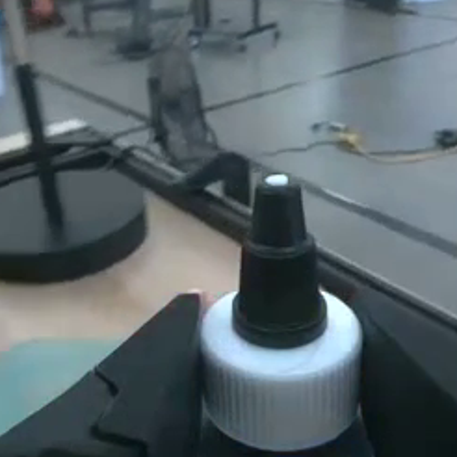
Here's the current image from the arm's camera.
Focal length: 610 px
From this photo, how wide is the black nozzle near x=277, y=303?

0.011 m

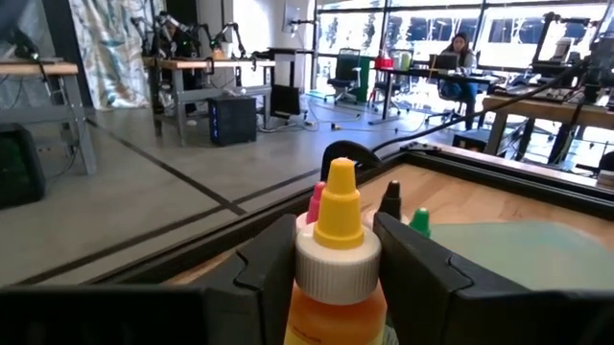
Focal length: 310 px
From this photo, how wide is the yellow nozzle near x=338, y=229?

0.011 m

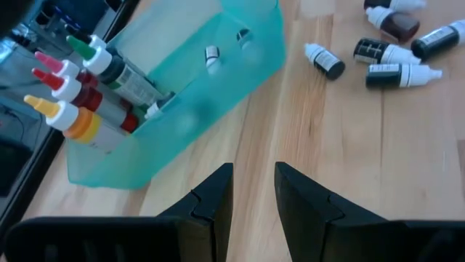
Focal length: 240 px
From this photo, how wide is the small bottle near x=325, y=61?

0.017 m

